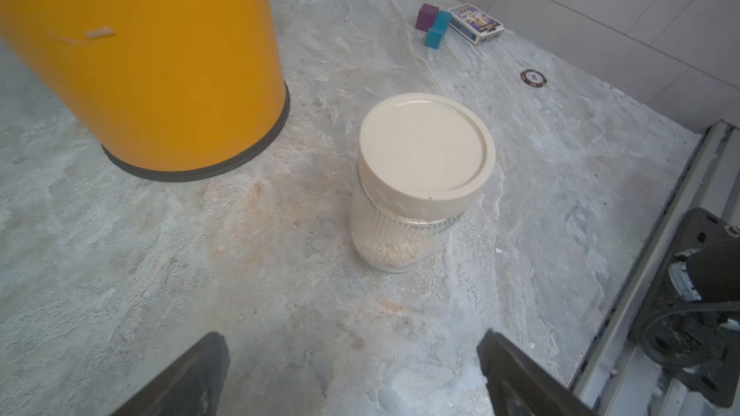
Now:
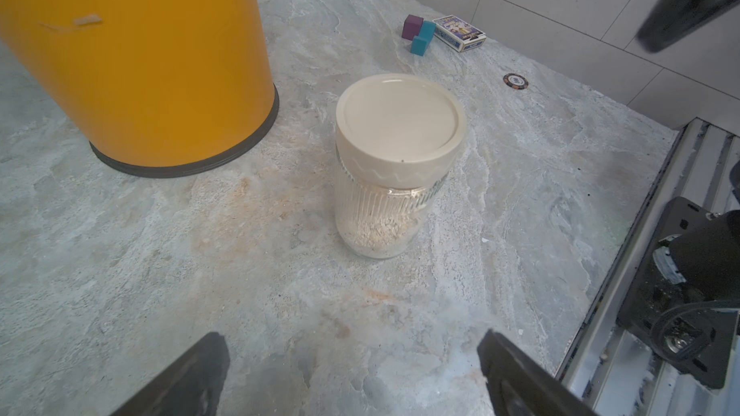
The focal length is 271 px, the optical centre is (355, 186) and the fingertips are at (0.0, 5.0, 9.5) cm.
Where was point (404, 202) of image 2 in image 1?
[426, 230]
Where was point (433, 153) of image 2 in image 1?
[461, 189]
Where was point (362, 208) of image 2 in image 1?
[381, 228]
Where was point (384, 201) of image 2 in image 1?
[405, 227]
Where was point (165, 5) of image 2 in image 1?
[179, 14]
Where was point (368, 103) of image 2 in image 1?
[391, 129]
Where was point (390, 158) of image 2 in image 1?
[417, 194]
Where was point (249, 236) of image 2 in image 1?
[263, 244]
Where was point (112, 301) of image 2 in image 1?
[132, 309]
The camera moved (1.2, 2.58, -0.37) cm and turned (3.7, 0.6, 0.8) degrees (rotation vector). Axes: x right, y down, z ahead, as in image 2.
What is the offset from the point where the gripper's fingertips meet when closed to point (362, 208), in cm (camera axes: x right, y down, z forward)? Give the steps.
Match in image 1: (381, 228)
Lens distortion: small
Without the rotation = (381, 228) rotated by (-3.7, -0.6, -0.8) degrees = (379, 246)
Parallax in y = 246 − 208 = 38 px
Pixels from centre = 246 − 186 = 60 px
Depth = (focal length × move down − pixels from centre × move ahead) / parallax = (271 × 2.58 − 60 × (-0.37)) / 38 = (699.18 − (-22.2)) / 38 = 721.38 / 38 = 19.0 cm
Right of the camera = (x − centre x) × depth / focal length = (362 − 355) × 19.0 / 271 = 0.5 cm
Down from the camera = (y − centre y) × depth / focal length = (208 − 186) × 19.0 / 271 = 1.5 cm
From the fingertips = (right, down, depth) − fingertips = (0.5, 1.5, 19.0) − (0.0, 5.0, 9.5) = (0.5, -3.5, 9.5) cm
Between the fingers? no
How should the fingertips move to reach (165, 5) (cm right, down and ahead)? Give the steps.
Match in image 1: (179, 14)
Lens distortion: small
Without the rotation = (179, 14) rotated by (-3.7, -0.6, -0.8) degrees = (179, 39)
Parallax in y = 39 − 5 = 34 px
Pixels from centre = 39 − 186 = -147 px
Depth = (focal length × move down − pixels from centre × move ahead) / parallax = (271 × 2.58 − (-147) × (-0.37)) / 34 = (699.18 − 54.39) / 34 = 644.79 / 34 = 19.0 cm
Right of the camera ≈ -13.3 cm
Down from the camera ≈ -12.0 cm
From the fingertips = (right, down, depth) − fingertips = (-13.3, -12.0, 19.0) − (0.0, 5.0, 9.5) = (-13.3, -17.0, 9.5) cm
Between the fingers? no
